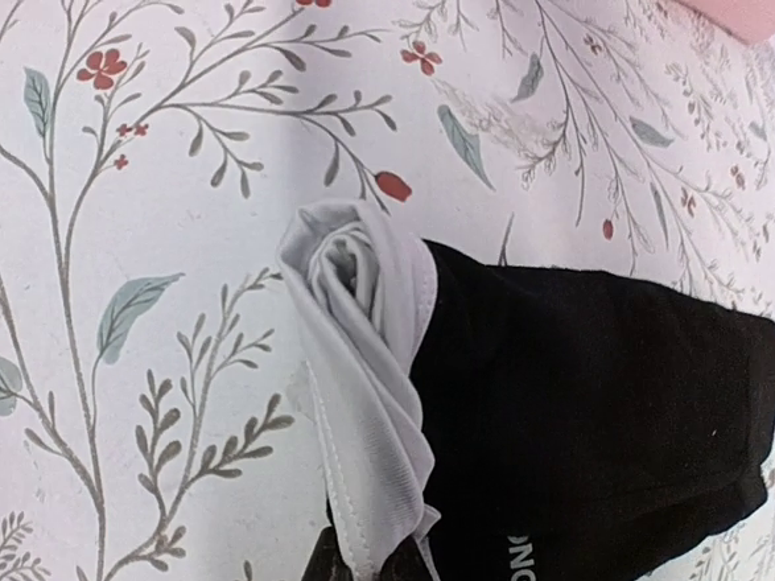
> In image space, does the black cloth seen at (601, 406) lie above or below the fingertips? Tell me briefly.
In the picture, the black cloth seen at (601, 406) is above the fingertips.
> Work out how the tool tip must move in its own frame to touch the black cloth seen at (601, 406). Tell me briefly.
It's 6.4 centimeters to the right, 1.8 centimeters up and 2.6 centimeters forward.
